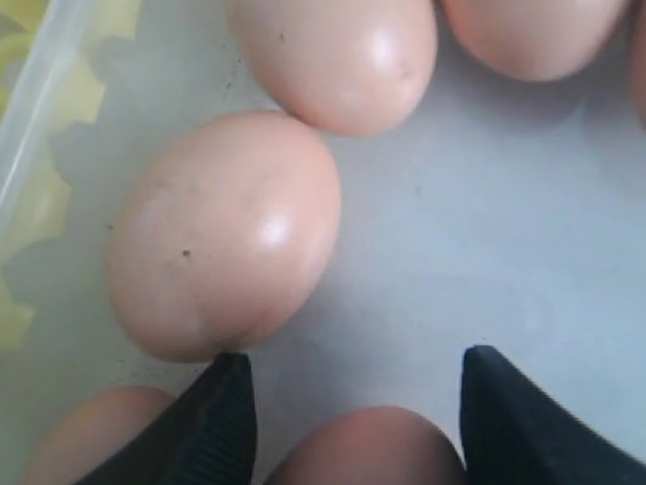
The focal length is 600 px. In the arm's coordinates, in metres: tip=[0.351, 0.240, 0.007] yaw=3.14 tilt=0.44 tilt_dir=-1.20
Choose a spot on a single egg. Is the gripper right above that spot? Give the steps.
Single egg: at (362, 477)
Spot straight below the gripper: (356, 396)
Error right in the picture ≈ 0.004 m
Error up in the picture ≈ -0.008 m
Picture right, in the arm's axes = (cos(yaw), sin(yaw)) = (cos(3.14), sin(3.14)) = (-1.000, 0.002)
Picture up, in the arm's axes = (-sin(yaw), cos(yaw)) = (-0.002, -1.000)
Move = error right × picture right + error up × picture up = 0.004 × (-1.000, 0.002) + (-0.008) × (-0.002, -1.000) = (-0.004, 0.008) m
Target = tip + move = (0.351, 0.240) + (-0.004, 0.008) = (0.347, 0.248) m
Length of the move = √((-0.004)² + 0.008²) = 0.009 m
Lined up (within 0.02 m)? 0.009 < 0.02, so yes
